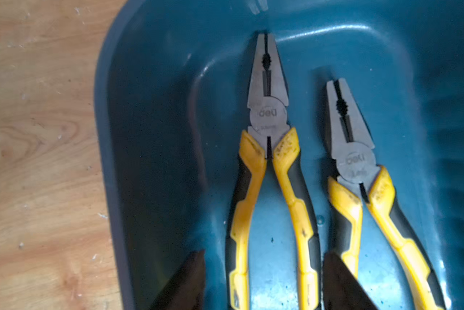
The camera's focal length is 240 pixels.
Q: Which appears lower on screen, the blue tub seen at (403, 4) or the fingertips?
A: The fingertips.
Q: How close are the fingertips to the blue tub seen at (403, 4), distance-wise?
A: 135 millimetres.
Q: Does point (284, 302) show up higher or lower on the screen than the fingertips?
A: Lower.
